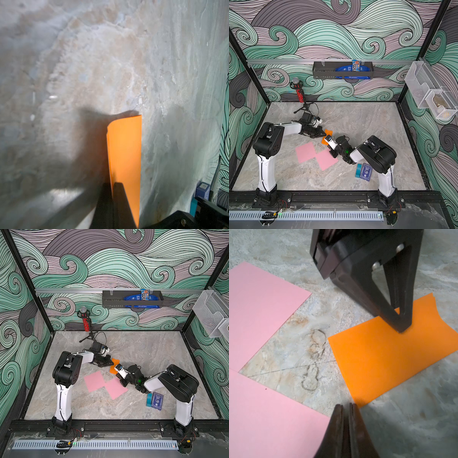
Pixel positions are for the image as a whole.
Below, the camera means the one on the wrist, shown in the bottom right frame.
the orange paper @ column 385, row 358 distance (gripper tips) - 5.6 cm
